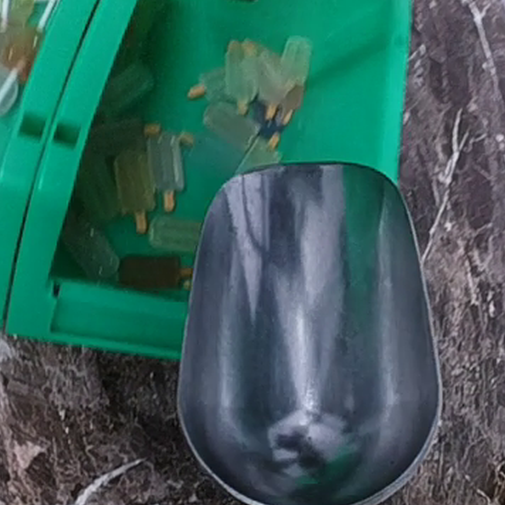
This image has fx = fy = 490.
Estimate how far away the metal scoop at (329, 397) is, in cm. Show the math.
Actual size ≈ 5.4 cm
Endpoints: (179, 397), (440, 397)
Size in the image = 440 − 179 = 261 px
Distance = focal length × actual size ÷ size in the image = 490 × 5.4 ÷ 261 = 10.1 cm
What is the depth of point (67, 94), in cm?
11.1
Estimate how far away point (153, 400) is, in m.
0.244
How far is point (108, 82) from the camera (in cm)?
18.5
